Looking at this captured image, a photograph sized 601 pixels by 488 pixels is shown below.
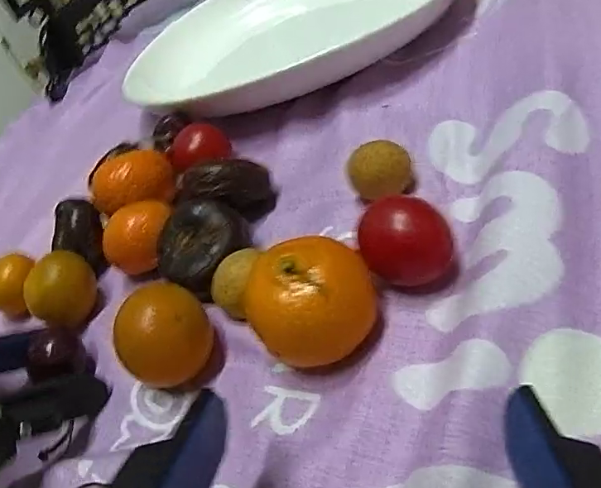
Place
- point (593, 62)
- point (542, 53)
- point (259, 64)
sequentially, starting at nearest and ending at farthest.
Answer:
1. point (593, 62)
2. point (542, 53)
3. point (259, 64)

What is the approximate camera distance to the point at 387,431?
0.436 ft

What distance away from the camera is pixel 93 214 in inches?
9.85

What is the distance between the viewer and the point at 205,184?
8.45 inches

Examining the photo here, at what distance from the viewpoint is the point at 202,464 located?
10.1 centimetres

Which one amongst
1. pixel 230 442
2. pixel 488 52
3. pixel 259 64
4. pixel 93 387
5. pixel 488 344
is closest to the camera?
pixel 488 344

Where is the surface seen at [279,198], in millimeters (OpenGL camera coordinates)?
(-10, 21, -232)

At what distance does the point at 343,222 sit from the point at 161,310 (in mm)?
79

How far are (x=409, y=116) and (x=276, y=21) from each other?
21.8 centimetres

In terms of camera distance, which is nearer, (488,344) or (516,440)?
(516,440)

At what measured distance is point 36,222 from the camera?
0.338 metres

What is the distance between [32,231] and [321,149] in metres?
0.223

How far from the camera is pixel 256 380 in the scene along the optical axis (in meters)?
0.165

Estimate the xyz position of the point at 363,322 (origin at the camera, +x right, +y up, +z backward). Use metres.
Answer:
(0.018, -0.023, -0.145)

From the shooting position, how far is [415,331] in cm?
15.3

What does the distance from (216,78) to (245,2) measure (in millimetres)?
118

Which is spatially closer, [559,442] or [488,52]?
[559,442]

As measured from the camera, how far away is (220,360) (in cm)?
17.8

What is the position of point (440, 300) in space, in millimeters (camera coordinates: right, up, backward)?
(44, -18, -157)

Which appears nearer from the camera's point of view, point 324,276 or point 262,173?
point 324,276

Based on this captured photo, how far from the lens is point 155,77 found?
367mm

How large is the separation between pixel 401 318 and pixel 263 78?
0.474 ft

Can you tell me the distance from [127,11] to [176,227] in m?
0.535
